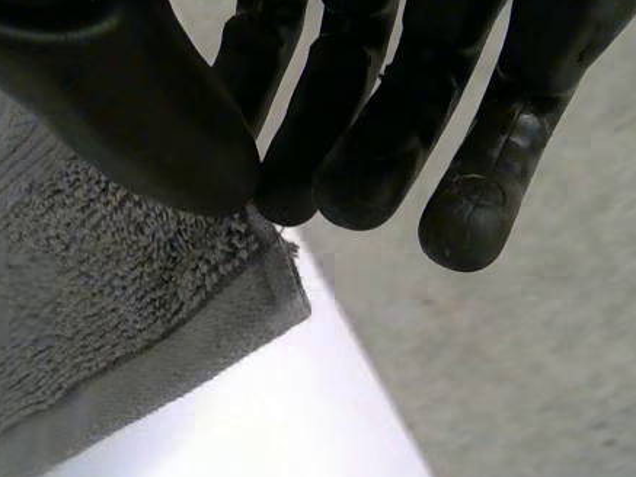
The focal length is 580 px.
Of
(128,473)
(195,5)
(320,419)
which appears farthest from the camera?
(195,5)

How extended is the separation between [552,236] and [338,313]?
0.27m

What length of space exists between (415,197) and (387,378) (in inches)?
9.19

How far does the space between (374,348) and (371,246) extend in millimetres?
131

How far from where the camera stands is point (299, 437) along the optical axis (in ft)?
1.74

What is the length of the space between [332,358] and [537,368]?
0.23 metres

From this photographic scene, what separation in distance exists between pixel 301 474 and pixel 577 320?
350mm

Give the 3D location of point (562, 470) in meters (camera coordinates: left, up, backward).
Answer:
(-0.283, -0.270, -0.665)

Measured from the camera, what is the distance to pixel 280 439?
50.1 cm

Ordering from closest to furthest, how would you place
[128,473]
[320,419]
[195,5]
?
[128,473]
[320,419]
[195,5]

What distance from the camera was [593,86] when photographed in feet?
1.99

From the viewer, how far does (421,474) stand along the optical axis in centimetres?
70.4

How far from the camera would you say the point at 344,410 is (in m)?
0.63

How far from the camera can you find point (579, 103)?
614mm

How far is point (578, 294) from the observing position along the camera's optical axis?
63.6cm

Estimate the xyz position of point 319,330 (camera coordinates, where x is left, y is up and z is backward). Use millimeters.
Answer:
(-1, -109, -671)

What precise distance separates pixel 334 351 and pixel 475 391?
179mm

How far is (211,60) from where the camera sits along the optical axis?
0.77 metres

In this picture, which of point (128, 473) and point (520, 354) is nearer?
point (128, 473)

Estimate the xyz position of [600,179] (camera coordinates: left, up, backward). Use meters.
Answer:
(-0.292, 0.060, -0.615)

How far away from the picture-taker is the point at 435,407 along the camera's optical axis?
713mm

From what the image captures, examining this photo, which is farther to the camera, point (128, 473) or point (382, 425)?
point (382, 425)
